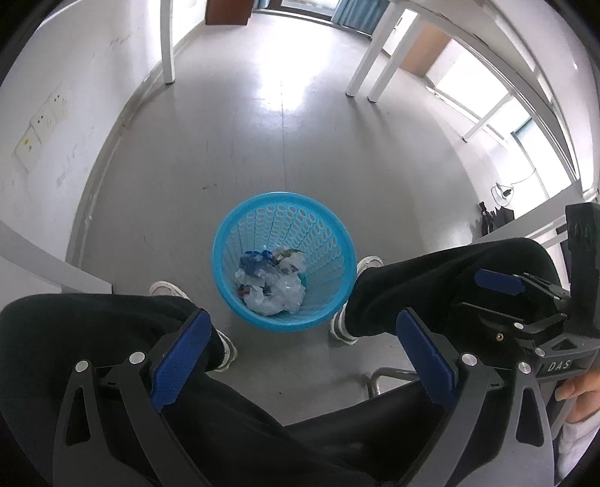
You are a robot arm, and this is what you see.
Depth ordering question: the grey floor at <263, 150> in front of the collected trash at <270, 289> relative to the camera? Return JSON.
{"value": false}
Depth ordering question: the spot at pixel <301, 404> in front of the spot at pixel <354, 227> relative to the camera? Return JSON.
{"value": true}
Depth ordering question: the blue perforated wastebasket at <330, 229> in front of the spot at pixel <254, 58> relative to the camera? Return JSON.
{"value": true}
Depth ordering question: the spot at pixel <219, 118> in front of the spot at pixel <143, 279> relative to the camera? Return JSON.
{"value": false}
